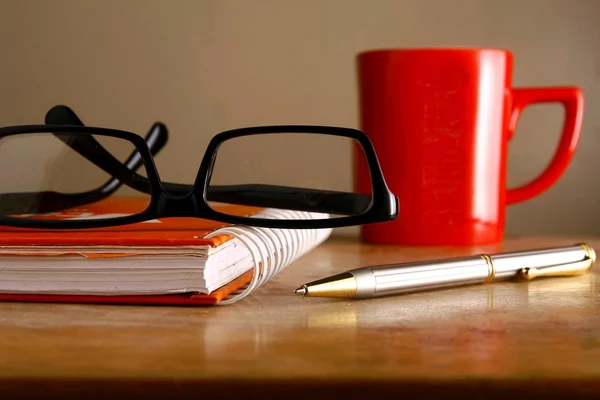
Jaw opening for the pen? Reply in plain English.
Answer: Around 1.1 centimetres across.
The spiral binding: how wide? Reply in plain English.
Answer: Probably around 2.4 centimetres.
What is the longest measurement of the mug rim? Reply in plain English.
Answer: It's 7.8 centimetres long.
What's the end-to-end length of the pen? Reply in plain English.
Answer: around 12.0 centimetres
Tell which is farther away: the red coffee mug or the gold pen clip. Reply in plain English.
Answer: Farther: the red coffee mug
